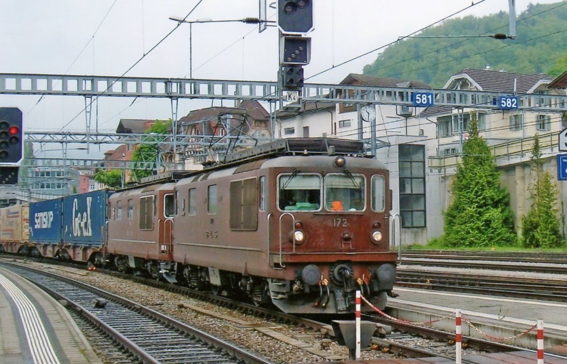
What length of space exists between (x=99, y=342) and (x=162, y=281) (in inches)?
438

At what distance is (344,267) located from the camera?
44.9 ft

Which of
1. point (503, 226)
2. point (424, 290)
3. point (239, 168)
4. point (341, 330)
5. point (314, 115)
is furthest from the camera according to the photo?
point (314, 115)

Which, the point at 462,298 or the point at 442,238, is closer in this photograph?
the point at 462,298

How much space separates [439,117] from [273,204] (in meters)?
49.2

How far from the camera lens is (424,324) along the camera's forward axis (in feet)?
42.4

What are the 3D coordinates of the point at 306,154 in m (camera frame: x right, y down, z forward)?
(0.43, -0.50, 14.27)

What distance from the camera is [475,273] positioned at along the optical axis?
2425 centimetres

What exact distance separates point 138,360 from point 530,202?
3646 centimetres

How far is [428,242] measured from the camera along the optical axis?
48.2 m

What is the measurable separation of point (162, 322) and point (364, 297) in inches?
152

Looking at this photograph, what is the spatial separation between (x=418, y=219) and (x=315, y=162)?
34656mm

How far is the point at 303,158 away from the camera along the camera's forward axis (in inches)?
551

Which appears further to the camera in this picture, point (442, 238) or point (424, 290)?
point (442, 238)

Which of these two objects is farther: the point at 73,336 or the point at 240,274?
the point at 240,274

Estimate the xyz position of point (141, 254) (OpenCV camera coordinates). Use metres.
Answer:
(-4.38, 2.24, 23.97)

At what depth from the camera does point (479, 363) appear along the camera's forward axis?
8.80 m

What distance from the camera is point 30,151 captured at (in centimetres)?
7325

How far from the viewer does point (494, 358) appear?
910 cm

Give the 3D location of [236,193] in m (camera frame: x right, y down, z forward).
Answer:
(-0.93, 0.22, 15.52)

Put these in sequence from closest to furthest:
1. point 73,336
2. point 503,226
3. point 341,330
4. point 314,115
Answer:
point 341,330 → point 73,336 → point 503,226 → point 314,115

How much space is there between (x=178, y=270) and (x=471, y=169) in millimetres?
27626

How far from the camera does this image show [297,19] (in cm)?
1278
